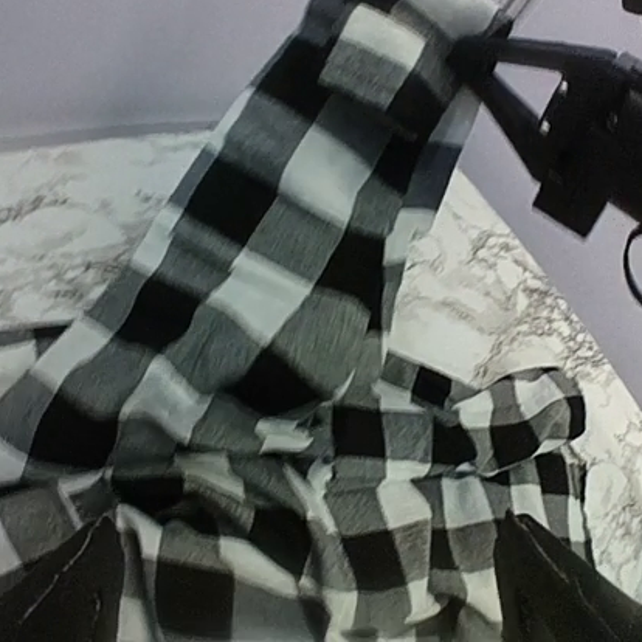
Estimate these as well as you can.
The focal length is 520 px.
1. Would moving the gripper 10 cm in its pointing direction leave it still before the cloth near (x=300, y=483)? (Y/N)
Y
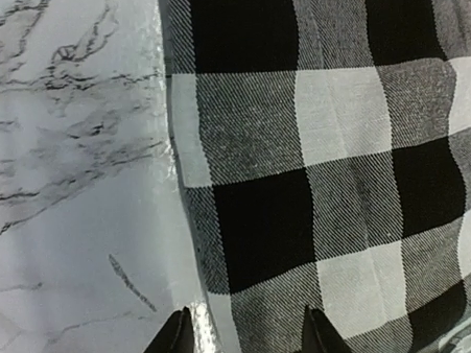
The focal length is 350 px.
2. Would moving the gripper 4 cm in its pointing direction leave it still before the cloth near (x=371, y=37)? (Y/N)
Y
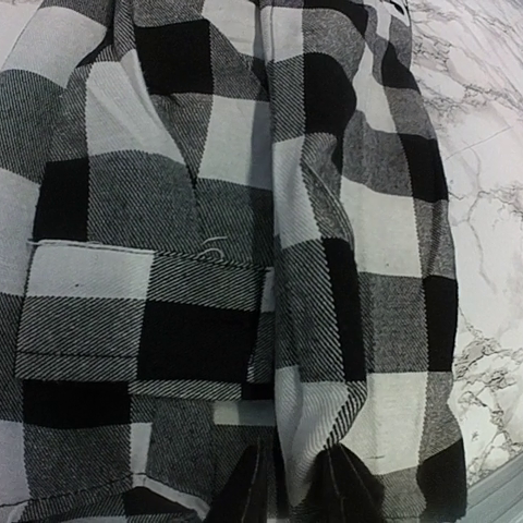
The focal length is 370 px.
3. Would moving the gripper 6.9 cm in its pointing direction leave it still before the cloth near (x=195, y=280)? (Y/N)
N
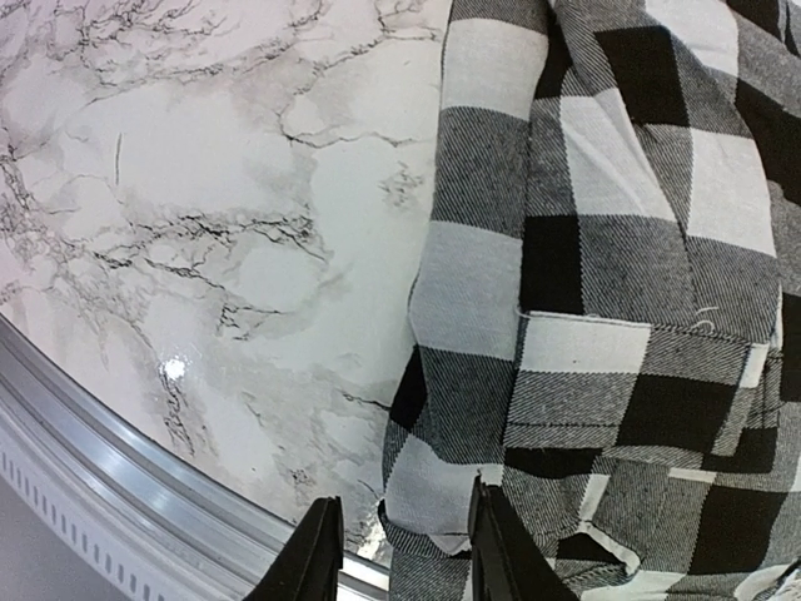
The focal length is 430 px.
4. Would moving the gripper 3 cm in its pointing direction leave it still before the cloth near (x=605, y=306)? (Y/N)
Y
